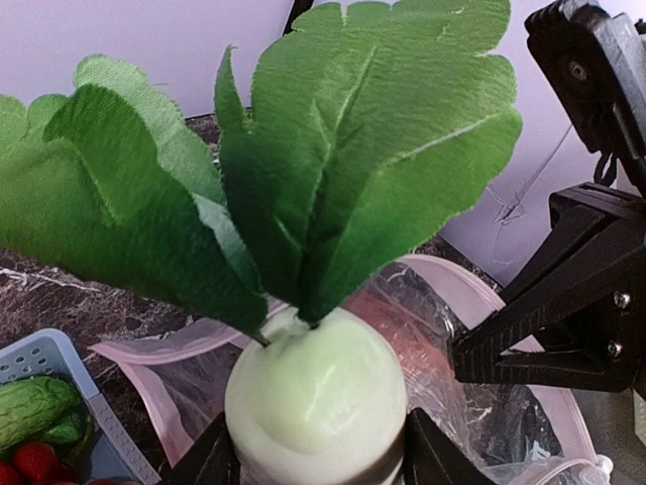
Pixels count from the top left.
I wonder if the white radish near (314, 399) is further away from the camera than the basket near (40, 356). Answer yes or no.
No.
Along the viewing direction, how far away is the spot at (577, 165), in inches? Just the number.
18.9
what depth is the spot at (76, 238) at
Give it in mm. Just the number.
44
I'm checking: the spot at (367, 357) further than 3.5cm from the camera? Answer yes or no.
Yes.
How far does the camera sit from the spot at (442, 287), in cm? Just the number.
11.0
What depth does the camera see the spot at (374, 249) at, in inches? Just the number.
2.5
